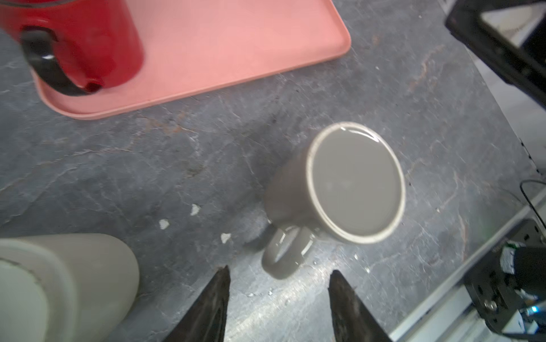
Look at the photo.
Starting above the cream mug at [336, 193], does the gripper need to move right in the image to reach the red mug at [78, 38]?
no

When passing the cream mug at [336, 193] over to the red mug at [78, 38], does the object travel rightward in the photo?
no

